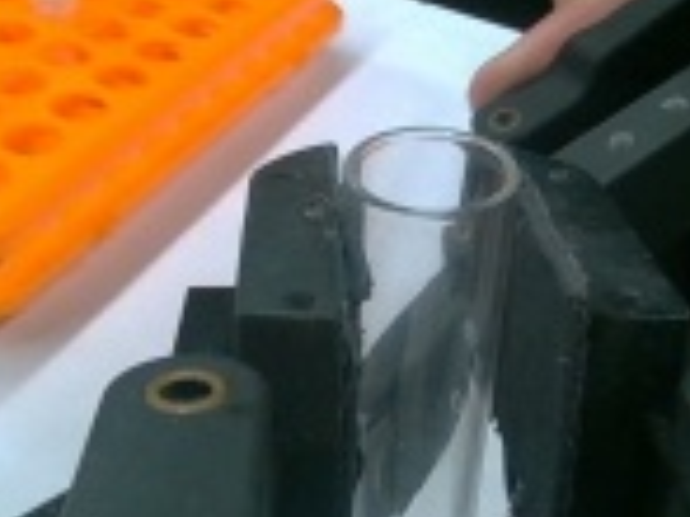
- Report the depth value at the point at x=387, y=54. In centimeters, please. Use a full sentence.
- From the lens, the point at x=387, y=54 is about 45.9 cm away.
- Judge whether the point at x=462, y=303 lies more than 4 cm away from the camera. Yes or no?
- Yes.
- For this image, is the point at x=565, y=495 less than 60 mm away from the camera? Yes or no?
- No.
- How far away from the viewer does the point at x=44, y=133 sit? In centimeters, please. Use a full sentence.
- Measured from the camera, the point at x=44, y=133 is 29.5 cm away.
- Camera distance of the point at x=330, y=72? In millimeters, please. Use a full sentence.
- Seen from the camera, the point at x=330, y=72 lies at a depth of 439 mm.
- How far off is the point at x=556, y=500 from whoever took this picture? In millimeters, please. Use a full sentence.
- From the viewpoint of this photo, the point at x=556, y=500 is 83 mm away.
